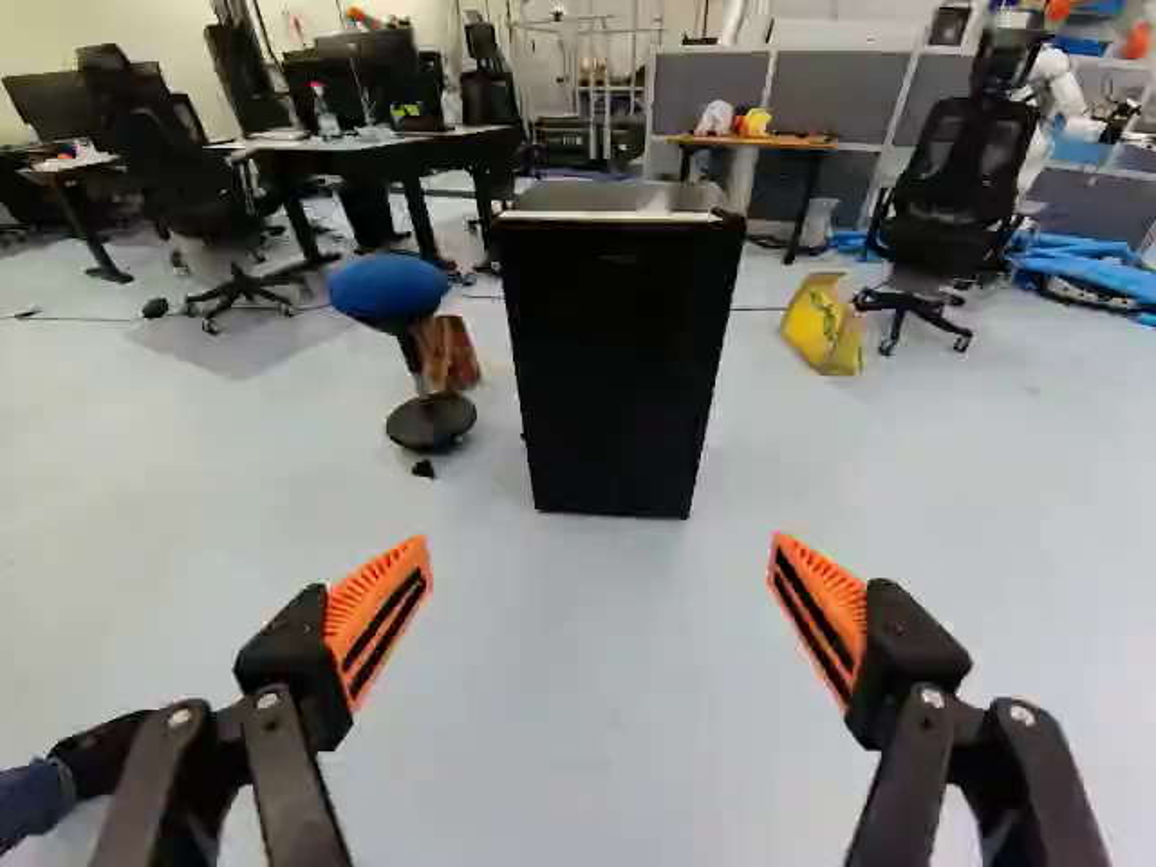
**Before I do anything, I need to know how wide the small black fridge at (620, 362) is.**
0.443 m

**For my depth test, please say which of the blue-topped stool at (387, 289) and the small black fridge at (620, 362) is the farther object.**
the blue-topped stool

